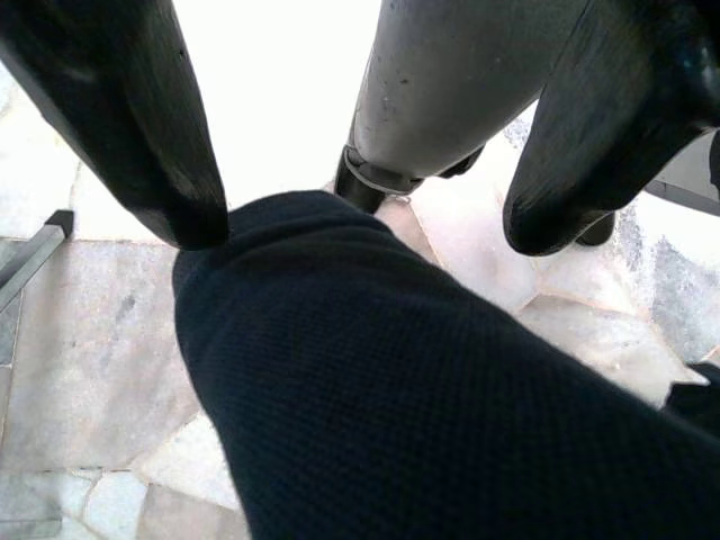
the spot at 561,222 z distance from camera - 8.2 cm
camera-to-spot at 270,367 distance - 7.0 cm
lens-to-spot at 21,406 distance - 57.9 cm
